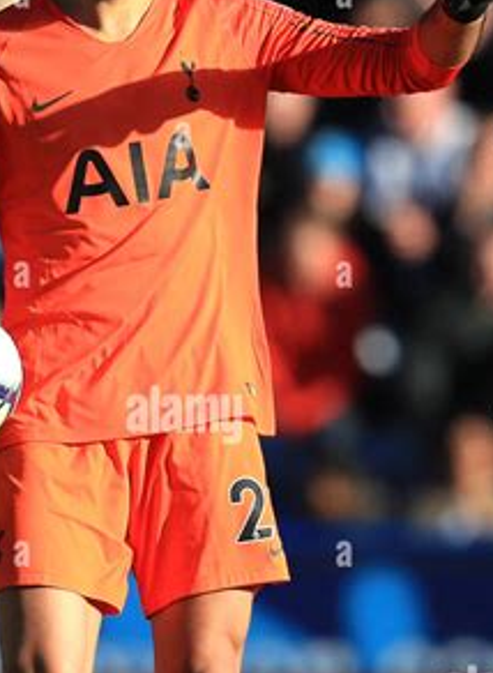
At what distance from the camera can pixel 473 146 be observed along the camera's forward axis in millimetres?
16406

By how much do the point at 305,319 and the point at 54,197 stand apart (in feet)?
24.2

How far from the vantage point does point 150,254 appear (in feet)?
26.8

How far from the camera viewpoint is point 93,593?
804 cm

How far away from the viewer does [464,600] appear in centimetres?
1516

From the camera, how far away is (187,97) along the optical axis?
8212mm

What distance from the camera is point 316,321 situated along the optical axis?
50.8ft

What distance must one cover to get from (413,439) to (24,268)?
760cm

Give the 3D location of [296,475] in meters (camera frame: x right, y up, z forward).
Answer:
(0.21, -0.60, 15.46)

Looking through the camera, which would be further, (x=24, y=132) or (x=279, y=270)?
(x=279, y=270)

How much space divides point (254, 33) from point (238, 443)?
3.16 ft

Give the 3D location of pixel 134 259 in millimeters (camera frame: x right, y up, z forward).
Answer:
(-255, 176, 8149)

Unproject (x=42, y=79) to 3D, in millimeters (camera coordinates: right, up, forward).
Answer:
(-466, 587, 8176)

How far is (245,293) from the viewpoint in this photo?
8291mm

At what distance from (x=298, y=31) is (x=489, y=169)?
7.87 meters

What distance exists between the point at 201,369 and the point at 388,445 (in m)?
7.60

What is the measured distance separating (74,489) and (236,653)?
0.53 meters

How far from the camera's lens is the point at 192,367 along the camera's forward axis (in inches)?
320

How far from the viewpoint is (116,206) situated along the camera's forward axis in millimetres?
8145

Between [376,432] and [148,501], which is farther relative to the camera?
[376,432]

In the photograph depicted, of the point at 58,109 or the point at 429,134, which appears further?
the point at 429,134
